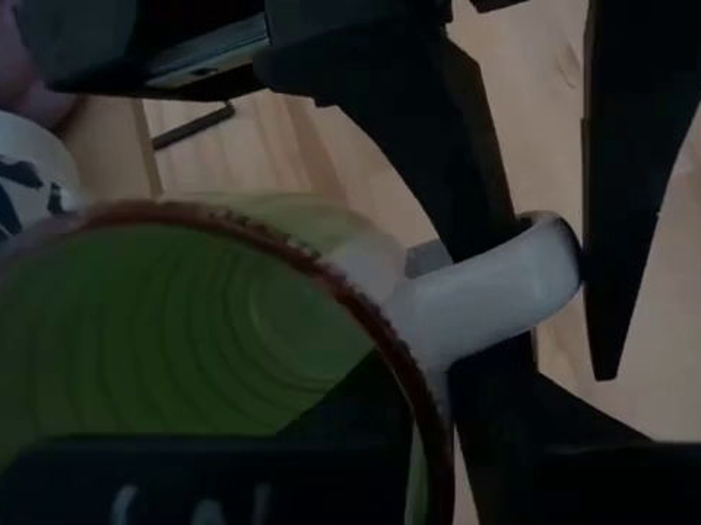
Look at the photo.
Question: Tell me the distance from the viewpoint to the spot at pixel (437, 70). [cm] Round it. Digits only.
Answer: 8

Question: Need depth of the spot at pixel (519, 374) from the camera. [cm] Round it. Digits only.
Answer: 8

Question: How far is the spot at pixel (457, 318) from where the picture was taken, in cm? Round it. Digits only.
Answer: 8

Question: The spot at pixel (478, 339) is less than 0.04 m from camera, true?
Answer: No

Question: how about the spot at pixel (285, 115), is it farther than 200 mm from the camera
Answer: Yes

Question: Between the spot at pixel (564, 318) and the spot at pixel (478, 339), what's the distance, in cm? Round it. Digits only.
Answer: 28

